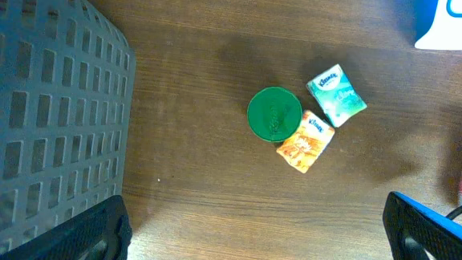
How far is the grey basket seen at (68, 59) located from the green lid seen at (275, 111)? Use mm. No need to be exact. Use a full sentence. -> The estimated distance from the green lid seen at (275, 111) to the grey basket seen at (68, 59) is 216 millimetres.
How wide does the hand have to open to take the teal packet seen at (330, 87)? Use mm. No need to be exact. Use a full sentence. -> In reality, the teal packet seen at (330, 87) is 51 millimetres wide.
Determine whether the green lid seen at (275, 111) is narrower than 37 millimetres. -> no
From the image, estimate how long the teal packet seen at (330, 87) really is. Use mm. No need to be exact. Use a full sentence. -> The object referred to as the teal packet seen at (330, 87) is roughly 71 millimetres long.
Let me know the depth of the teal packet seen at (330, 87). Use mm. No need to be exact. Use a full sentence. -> The camera sees the teal packet seen at (330, 87) at a depth of 361 millimetres.
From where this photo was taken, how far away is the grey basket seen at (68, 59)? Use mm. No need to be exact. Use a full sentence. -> The grey basket seen at (68, 59) sits 243 millimetres from the camera.
